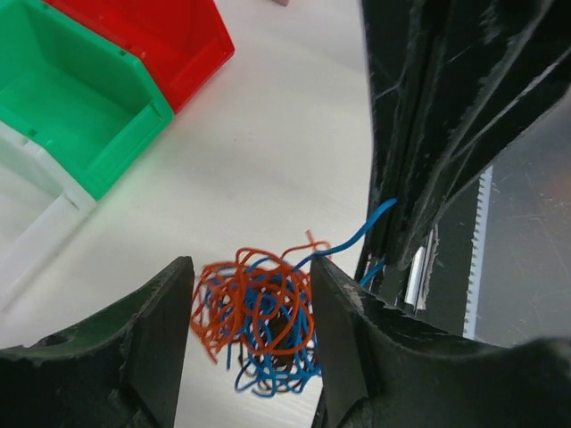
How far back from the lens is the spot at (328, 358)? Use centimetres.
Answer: About 11.1 centimetres.
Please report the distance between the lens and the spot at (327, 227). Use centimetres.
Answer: About 41.5 centimetres.
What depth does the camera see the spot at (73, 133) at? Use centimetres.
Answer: About 38.1 centimetres.
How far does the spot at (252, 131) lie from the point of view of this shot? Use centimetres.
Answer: About 44.0 centimetres.
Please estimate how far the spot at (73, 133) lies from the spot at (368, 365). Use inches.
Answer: About 15.8 inches.
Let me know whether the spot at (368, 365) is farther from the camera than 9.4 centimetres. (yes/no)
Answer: No.
